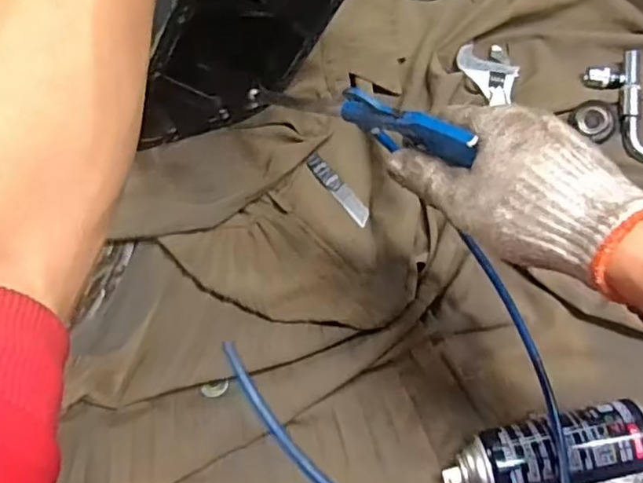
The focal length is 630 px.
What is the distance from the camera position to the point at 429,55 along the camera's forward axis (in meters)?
0.699

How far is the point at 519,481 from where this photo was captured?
527 millimetres

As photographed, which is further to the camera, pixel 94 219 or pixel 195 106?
pixel 195 106

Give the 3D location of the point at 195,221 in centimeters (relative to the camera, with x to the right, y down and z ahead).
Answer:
(-13.1, -2.2, 65.6)

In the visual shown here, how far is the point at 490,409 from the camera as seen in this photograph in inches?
23.56

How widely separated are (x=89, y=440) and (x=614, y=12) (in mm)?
705

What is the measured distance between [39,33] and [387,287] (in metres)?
0.433

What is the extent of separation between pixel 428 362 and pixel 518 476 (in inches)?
5.08

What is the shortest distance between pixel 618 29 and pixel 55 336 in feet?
2.254

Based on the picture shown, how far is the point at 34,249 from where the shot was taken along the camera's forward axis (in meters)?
0.229

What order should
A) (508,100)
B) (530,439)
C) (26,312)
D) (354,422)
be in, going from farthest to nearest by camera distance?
(508,100) → (354,422) → (530,439) → (26,312)

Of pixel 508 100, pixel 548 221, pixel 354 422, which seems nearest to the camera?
pixel 548 221

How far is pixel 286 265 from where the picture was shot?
0.640 metres

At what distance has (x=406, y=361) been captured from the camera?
615 millimetres

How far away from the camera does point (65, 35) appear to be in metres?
0.231

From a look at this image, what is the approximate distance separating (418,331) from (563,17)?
0.396m

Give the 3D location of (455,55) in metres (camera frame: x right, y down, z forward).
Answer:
(0.153, -0.212, 0.697)

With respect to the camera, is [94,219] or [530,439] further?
[530,439]

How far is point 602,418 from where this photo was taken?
54.4 centimetres

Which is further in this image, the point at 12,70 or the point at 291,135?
the point at 291,135

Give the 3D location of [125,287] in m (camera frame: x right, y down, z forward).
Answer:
(-0.198, 0.046, 0.648)

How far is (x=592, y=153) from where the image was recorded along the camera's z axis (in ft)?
1.101

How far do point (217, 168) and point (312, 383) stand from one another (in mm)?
240
